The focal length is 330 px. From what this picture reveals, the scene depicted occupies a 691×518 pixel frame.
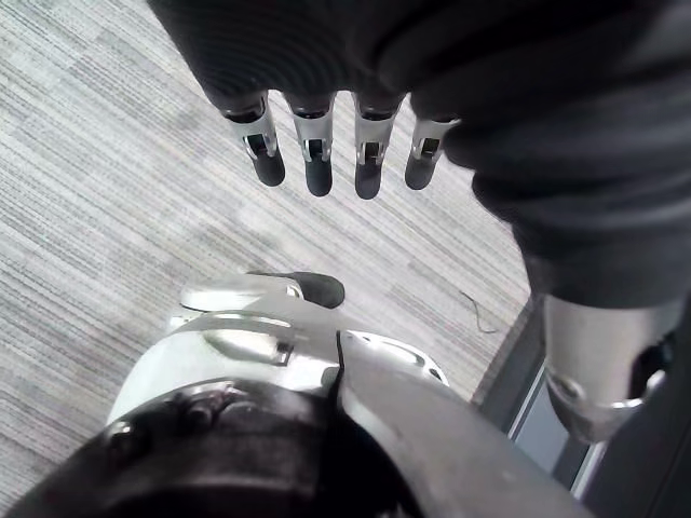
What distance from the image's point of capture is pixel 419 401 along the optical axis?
0.090 meters

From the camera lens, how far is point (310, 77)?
0.257ft

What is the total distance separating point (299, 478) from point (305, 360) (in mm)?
36

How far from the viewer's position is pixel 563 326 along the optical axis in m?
0.076

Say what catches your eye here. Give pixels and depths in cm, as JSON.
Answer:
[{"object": "floor", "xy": [108, 162], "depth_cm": 51.7}]

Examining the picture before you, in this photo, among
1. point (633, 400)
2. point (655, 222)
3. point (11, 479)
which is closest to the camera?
point (655, 222)

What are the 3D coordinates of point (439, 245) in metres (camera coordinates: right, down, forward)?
(0.164, -0.045, 0.644)

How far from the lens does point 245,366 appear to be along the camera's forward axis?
101 mm

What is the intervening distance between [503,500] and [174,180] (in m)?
0.603

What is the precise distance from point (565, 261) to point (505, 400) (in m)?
0.603

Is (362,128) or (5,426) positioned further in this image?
(5,426)

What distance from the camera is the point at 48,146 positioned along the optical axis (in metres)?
0.500

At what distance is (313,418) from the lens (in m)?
0.082

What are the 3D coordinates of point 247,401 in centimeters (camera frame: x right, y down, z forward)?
(-2.8, 3.4, 8.5)

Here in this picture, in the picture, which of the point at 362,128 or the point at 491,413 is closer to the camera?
the point at 362,128

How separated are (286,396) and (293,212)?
1.695 ft

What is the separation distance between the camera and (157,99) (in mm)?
535

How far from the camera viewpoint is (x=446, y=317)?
2.099 ft
